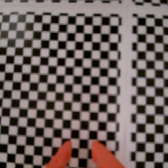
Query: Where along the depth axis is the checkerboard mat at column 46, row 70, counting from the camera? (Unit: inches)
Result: 3.6 inches
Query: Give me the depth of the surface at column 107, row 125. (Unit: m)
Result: 0.087 meters
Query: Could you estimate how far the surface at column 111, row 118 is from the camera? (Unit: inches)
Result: 3.4 inches
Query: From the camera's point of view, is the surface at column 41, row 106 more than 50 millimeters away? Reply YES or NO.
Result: YES
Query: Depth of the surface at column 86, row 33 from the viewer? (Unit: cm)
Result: 9.3 centimeters
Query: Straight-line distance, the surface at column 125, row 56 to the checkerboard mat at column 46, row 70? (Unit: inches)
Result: 2.3 inches
